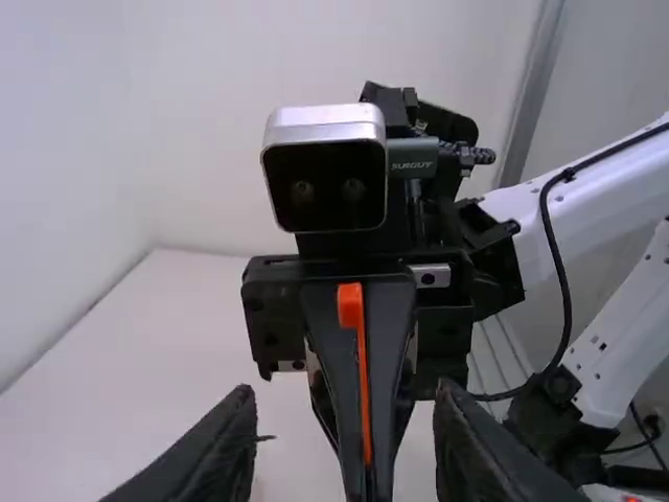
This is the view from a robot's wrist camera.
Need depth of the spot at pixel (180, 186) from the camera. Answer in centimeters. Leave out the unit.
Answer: 92.2
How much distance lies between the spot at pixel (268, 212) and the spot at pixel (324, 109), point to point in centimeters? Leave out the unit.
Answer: 81.7
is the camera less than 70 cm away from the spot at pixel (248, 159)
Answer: No
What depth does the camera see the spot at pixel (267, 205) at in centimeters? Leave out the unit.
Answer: 93.3
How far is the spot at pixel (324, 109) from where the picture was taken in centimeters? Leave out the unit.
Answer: 14.3
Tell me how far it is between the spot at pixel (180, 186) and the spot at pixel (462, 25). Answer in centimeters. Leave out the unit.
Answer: 67.1
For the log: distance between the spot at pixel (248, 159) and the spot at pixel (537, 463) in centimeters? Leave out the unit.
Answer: 89.0
